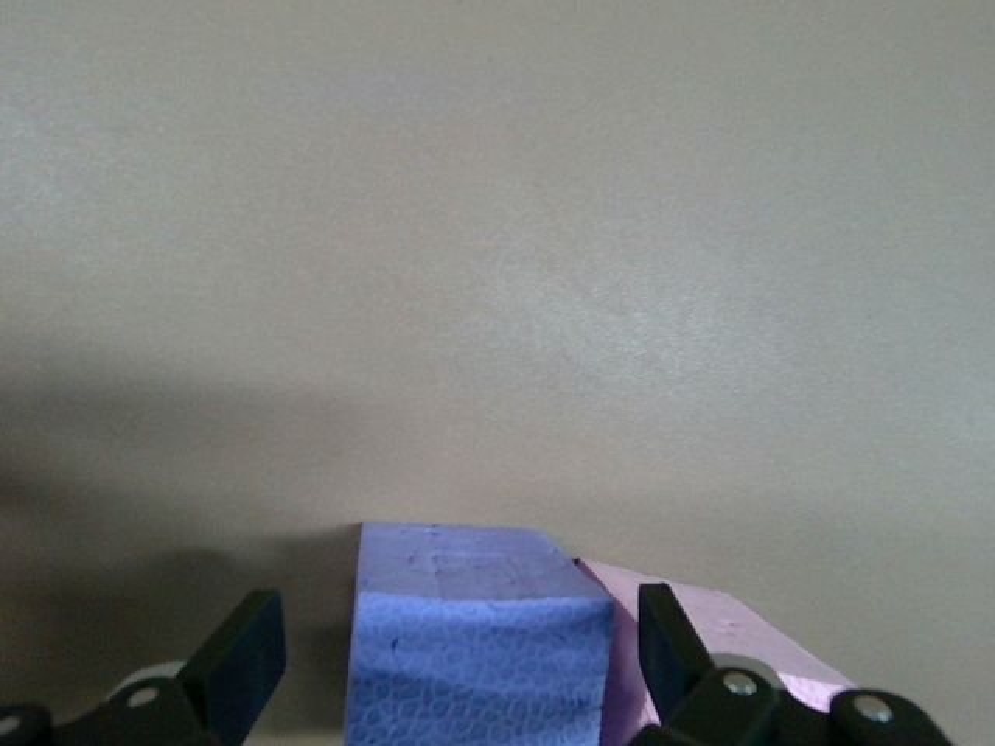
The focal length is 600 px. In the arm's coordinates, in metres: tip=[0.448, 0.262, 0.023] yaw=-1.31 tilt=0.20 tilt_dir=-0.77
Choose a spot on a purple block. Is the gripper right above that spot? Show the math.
Purple block: at (474, 653)
Spot straight below the gripper: (461, 594)
Error right in the image ≈ 0.000 m
Error up in the image ≈ -0.001 m
Image right, in the arm's axes = (cos(yaw), sin(yaw)) = (cos(-1.31), sin(-1.31)) = (0.258, -0.966)
Image up, in the arm's axes = (-sin(yaw), cos(yaw)) = (0.966, 0.258)
Move = error right × image right + error up × image up = 0.000 × (0.258, -0.966) + (-0.001) × (0.966, 0.258) = (-0.001, 0.000) m
New position = tip + move = (0.448, 0.262) + (-0.001, 0.000) = (0.447, 0.262) m
Distance to move = √((-0.001)² + 0.000²) = 0.001 m
Lined up (within 0.02 m)? 0.001 < 0.02, so yes
